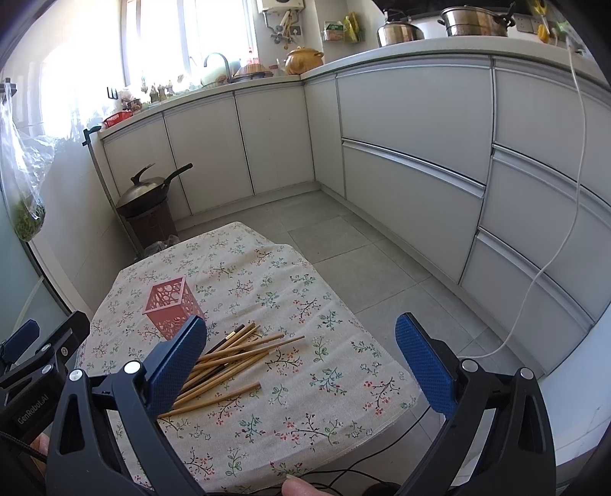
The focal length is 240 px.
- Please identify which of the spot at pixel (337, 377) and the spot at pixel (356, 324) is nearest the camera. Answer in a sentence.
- Between the spot at pixel (337, 377) and the spot at pixel (356, 324), the lens is nearest to the spot at pixel (337, 377).
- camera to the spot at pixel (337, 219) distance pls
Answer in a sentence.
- Judging by eye, the spot at pixel (337, 219) is 120.8 centimetres from the camera.
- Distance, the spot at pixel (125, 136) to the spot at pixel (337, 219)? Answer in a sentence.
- Measured point to point, the spot at pixel (125, 136) and the spot at pixel (337, 219) are 127.1 centimetres apart.
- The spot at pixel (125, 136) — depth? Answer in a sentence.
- Along the camera's viewing axis, the spot at pixel (125, 136) is 89.6 centimetres out.
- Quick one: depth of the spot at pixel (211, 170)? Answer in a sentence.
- The camera is separated from the spot at pixel (211, 170) by 121.2 centimetres.
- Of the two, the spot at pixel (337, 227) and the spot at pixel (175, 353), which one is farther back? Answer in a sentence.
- As for the spot at pixel (337, 227) and the spot at pixel (175, 353), the farther away is the spot at pixel (337, 227).
